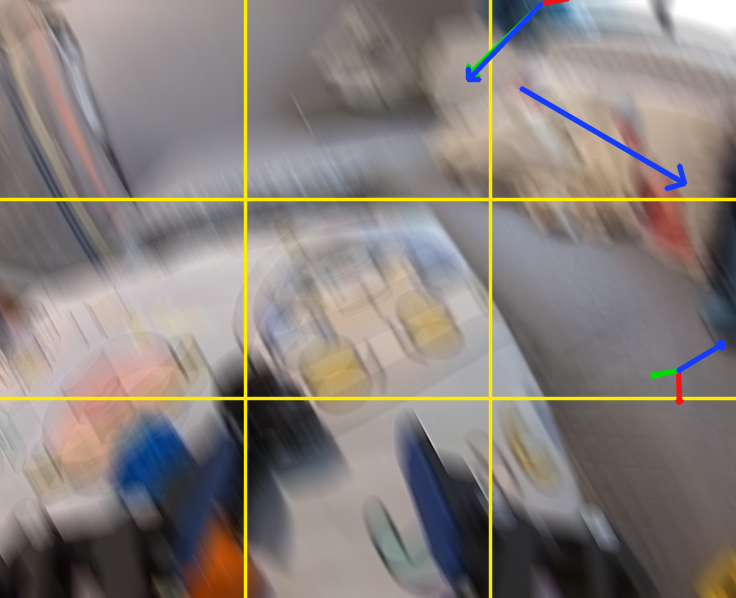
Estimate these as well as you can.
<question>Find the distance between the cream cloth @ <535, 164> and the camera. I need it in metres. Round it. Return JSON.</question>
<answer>{"answer_m": 0.8}</answer>
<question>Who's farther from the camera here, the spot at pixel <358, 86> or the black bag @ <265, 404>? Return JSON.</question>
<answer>{"answer": "spot at pixel <358, 86>"}</answer>
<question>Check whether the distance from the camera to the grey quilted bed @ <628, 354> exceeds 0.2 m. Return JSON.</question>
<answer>{"answer": true}</answer>
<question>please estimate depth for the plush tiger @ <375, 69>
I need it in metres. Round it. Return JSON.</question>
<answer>{"answer_m": 1.7}</answer>
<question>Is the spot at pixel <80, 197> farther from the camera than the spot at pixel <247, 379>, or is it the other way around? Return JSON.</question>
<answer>{"answer": "spot at pixel <80, 197>"}</answer>
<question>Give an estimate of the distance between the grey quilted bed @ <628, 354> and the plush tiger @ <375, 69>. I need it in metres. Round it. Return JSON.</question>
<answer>{"answer_m": 1.9}</answer>
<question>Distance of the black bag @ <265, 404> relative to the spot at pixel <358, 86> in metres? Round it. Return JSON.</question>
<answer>{"answer_m": 1.9}</answer>
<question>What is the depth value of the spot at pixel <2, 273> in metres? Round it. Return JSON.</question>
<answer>{"answer_m": 1.4}</answer>
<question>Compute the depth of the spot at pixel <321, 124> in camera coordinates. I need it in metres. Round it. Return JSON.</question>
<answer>{"answer_m": 1.8}</answer>
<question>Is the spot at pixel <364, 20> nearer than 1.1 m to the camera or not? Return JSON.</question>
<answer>{"answer": false}</answer>
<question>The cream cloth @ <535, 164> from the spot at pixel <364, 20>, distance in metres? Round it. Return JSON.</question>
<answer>{"answer_m": 1.4}</answer>
